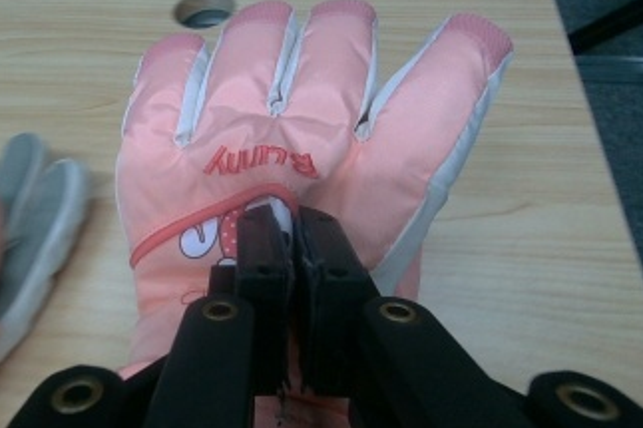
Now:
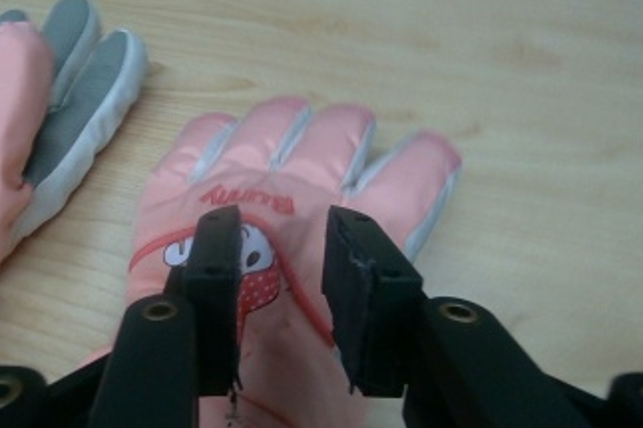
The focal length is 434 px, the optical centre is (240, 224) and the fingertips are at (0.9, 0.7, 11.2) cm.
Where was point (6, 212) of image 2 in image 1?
out of view
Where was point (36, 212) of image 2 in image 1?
[3, 341]
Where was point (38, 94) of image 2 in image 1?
out of view
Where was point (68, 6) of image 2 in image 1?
[18, 145]
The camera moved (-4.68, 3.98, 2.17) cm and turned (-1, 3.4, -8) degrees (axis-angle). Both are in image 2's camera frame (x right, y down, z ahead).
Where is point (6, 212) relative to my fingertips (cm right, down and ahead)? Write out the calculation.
Match in image 1: out of view, so can't triangulate
Depth ≈ 15.2 cm
Right of the camera = (x - centre x) × depth / focal length = (6 - 240) × 15.2 / 434 = -8.2 cm
Down from the camera = (y - centre y) × depth / focal length = (212 - 224) × 15.2 / 434 = -0.4 cm
Offset = (right, down, depth) - fingertips = (-8.2, -0.4, 15.2) - (0.9, 0.7, 11.2) = (-9.1, -1.1, 4.0) cm
Between the fingers? no
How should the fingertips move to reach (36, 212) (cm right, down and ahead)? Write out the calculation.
Match in image 1: (3, 341)
Lens distortion: small
Corrected for the turn = (3, 341) rotated by (1, -3.4, 8) degrees = (-45, 300)
Shift in y = 300 - 212 = 88 px
Pixels from centre = 300 - 224 = 76 px
Depth = (focal length × move down - pixels from centre × move ahead) / shift = (434 × 3.98 - 76 × 2.17) / 88 = (1727.32 - 164.92) / 88 = 1562.4 / 88 = 17.8 cm
Right of the camera = (x - centre x) × depth / focal length = (36 - 240) × 17.8 / 434 = -8.4 cm
Down from the camera = (y - centre y) × depth / focal length = (212 - 224) × 17.8 / 434 = -0.5 cm
Offset = (right, down, depth) - fingertips = (-8.4, -0.5, 17.8) - (0.9, 0.7, 11.2) = (-9.3, -1.2, 6.6) cm
Between the fingers? no
